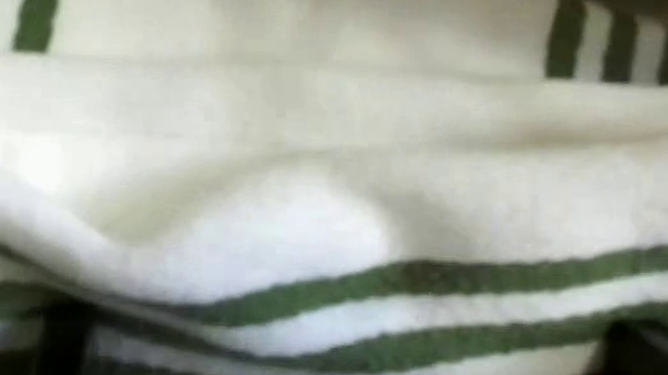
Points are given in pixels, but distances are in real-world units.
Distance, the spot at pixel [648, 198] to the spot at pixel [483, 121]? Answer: 1.0 inches
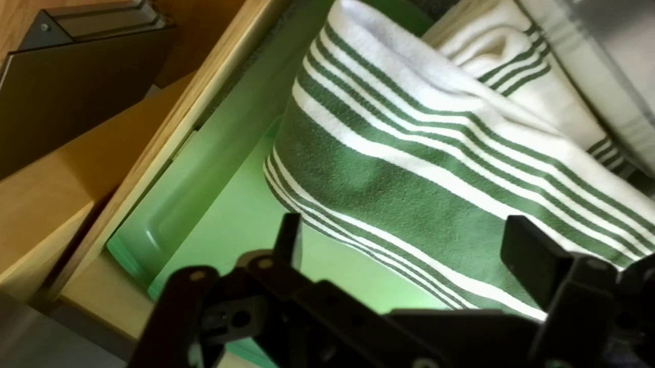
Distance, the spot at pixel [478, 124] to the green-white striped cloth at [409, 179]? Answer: 2.4 inches
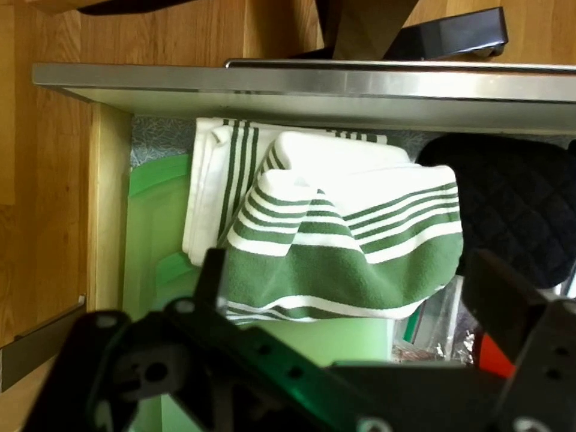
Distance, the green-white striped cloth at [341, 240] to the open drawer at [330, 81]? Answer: 6.0 inches
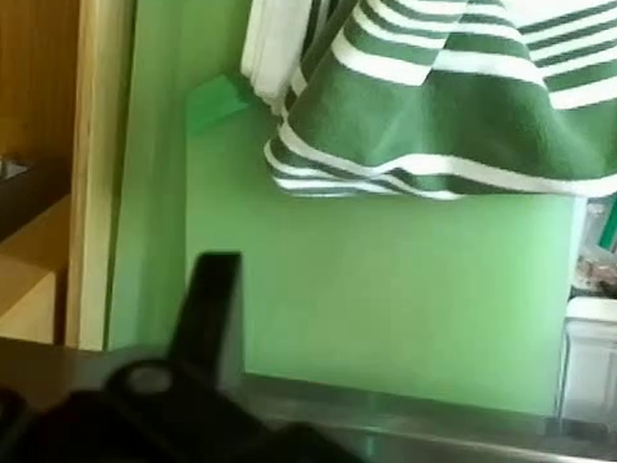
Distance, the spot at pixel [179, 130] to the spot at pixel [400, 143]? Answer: 7.4 inches
